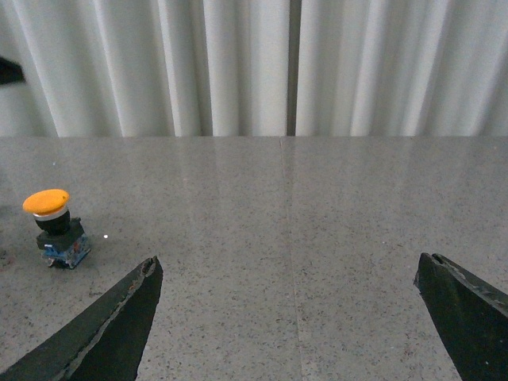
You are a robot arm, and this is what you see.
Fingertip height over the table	160 mm
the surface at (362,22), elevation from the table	211 mm
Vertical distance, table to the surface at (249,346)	0 mm
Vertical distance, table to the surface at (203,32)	195 mm
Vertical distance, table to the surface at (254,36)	188 mm
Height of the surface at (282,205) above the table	0 mm
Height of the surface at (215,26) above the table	206 mm
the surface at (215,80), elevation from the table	110 mm
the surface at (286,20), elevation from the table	215 mm
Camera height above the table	230 mm
